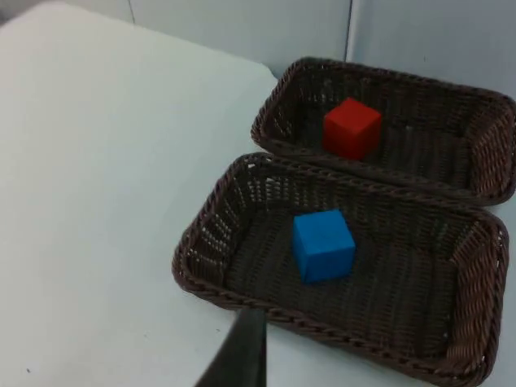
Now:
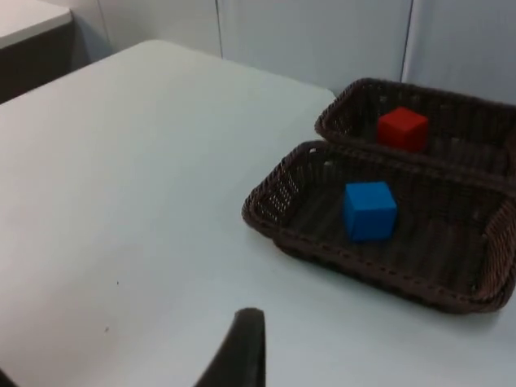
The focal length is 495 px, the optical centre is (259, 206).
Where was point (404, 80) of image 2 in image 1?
[349, 55]
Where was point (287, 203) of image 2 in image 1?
[227, 238]
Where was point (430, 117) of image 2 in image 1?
[382, 107]
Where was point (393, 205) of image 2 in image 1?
[350, 243]
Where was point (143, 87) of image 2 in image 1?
[39, 72]
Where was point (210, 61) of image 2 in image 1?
[119, 29]
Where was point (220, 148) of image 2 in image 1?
[141, 156]
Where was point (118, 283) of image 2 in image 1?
[26, 368]
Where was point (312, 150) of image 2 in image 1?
[250, 165]
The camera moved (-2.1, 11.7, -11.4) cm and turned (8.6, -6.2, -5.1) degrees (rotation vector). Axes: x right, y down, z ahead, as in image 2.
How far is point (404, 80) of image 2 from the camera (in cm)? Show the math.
Match in image 1: (349, 55)
Lens distortion: small
Corrected for the turn = (349, 55) rotated by (-8.6, 6.2, 5.1) degrees = (412, 141)
Parallax in y = 141 − 80 = 61 px
Pixels from centre = 141 − 206 = -65 px
Depth = (focal length × move down − pixels from centre × move ahead) / parallax = (495 × 11.7 − (-65) × (-11.4)) / 61 = (5791.5 − 741) / 61 = 5050.5 / 61 = 82.8 cm
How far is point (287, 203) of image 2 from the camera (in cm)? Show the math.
Match in image 1: (227, 238)
Lens distortion: small
Corrected for the turn = (227, 238) rotated by (-8.6, 6.2, 5.1) degrees = (274, 313)
Parallax in y = 313 − 203 = 110 px
Pixels from centre = 313 − 206 = 107 px
Depth = (focal length × move down − pixels from centre × move ahead) / parallax = (495 × 11.7 − 107 × (-11.4)) / 110 = (5791.5 − (-1219.8)) / 110 = 7011.3 / 110 = 63.7 cm
